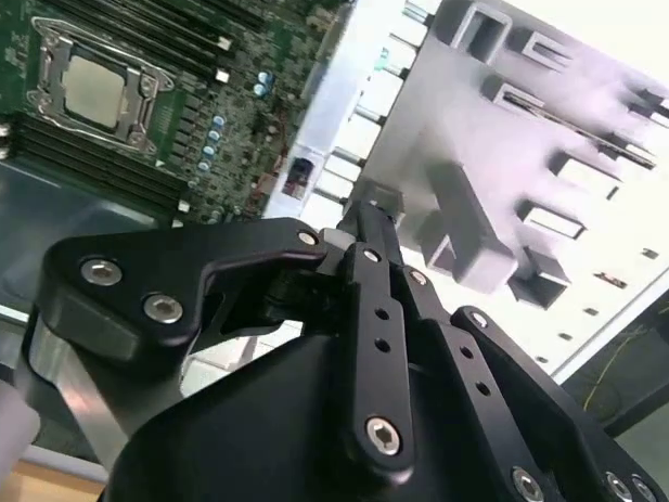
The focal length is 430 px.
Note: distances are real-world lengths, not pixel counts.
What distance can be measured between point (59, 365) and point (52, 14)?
0.326 metres

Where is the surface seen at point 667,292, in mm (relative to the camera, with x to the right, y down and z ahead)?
(1056, 131, 1339)

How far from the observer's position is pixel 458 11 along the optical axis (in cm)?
29.2

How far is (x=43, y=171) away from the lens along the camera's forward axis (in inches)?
14.28

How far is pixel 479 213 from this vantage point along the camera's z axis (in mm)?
283

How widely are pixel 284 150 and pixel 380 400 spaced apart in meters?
0.272

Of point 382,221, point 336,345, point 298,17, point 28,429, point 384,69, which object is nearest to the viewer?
point 336,345

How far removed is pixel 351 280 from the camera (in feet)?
0.351

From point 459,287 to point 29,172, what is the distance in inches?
15.89

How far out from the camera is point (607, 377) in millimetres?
1605

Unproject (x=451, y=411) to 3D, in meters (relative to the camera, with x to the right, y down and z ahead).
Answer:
(0.023, 0.031, 0.084)

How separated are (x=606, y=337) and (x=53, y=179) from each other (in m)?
0.566

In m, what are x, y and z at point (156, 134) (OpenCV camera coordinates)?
(-0.142, -0.093, 0.342)

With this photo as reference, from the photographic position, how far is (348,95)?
175mm

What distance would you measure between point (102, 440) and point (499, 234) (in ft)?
1.229

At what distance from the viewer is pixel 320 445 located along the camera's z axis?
68mm

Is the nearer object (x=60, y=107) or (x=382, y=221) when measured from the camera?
(x=382, y=221)

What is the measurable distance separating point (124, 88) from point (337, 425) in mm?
333

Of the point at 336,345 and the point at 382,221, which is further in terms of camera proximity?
the point at 382,221

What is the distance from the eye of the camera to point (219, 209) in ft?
1.230

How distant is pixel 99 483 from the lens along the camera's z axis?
0.881 meters

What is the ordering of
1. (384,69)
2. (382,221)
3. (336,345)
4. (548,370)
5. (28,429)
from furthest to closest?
(548,370), (28,429), (384,69), (382,221), (336,345)

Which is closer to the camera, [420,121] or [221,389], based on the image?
[221,389]
